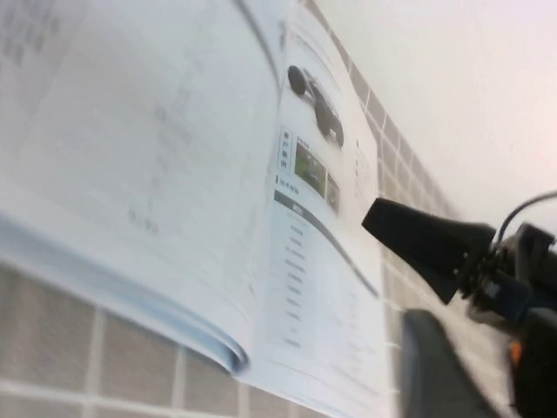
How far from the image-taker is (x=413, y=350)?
93 millimetres

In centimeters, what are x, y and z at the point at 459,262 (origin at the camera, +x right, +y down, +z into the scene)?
(10.9, 2.8, 31.5)

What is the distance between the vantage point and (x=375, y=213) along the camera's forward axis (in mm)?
350

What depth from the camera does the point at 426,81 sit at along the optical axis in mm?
518

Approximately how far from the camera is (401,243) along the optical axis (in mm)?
336

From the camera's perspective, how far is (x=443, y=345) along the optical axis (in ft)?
0.307

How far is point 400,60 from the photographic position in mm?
496

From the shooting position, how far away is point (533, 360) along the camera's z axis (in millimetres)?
110

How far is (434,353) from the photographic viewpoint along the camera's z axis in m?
0.090

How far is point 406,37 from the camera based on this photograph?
1.543ft
